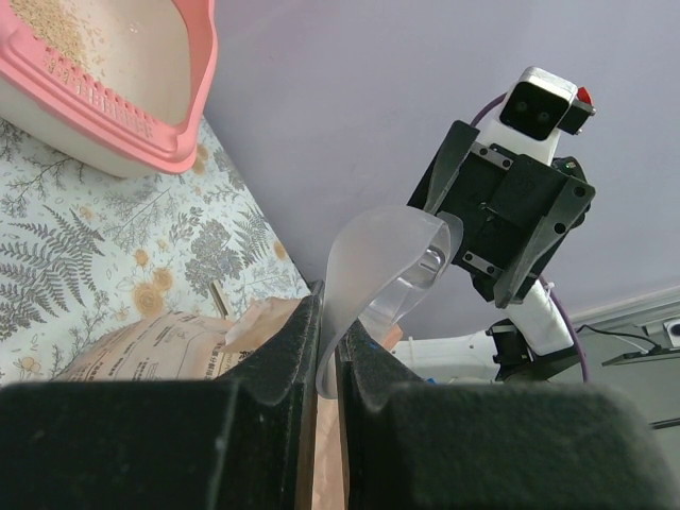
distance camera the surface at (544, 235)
Approx. 11.2 in.
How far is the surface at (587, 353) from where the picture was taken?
Approx. 34.8 in.
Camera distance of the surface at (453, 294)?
Approx. 35.9 in.
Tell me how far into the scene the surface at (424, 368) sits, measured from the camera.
Approx. 25.5 in.
